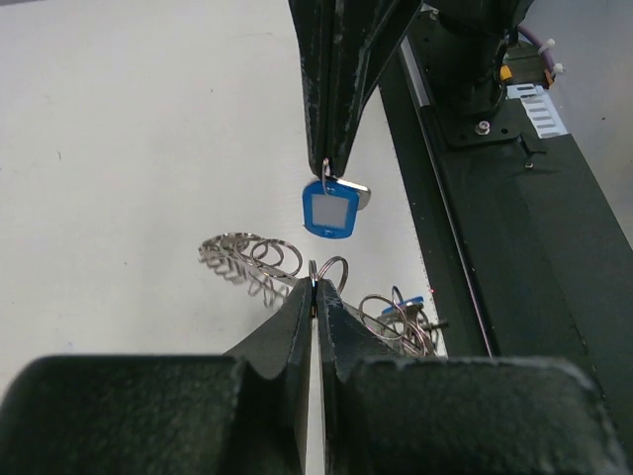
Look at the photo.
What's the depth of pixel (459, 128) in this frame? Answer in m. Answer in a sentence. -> Its depth is about 0.371 m.
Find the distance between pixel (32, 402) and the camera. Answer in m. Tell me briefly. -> Maybe 0.032 m.
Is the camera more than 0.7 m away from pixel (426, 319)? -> Nope
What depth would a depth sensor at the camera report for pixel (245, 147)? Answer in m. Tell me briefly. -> Depth: 0.389 m.
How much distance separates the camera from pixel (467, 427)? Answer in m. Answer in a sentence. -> It's roughly 0.030 m from the lens.
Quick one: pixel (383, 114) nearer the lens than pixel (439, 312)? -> Nope
